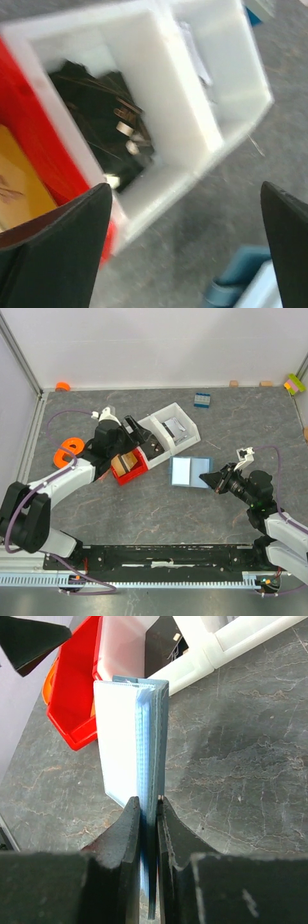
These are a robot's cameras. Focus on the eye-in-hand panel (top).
Question: Guess how far the black wallet located at (97, 122) is from the lens. Give it in centimetres. Digits only.
Answer: 26.1

Question: What's the z-distance of the spot at (227, 65) from the camera in centimetres? Digits only.
Answer: 33.3

Question: the depth at the spot at (51, 93) in centimetres? Digits only.
Answer: 17.7

Question: what depth is the spot at (267, 125) at
Give it in centimetres. Digits only.
Answer: 45.2

Question: How far into the scene is the spot at (223, 110), counting from the camera in centimetres? Digits only.
Answer: 36.7

Question: In this image, which is closer: the spot at (100, 108) or the spot at (291, 254)?
Answer: spot at (291, 254)

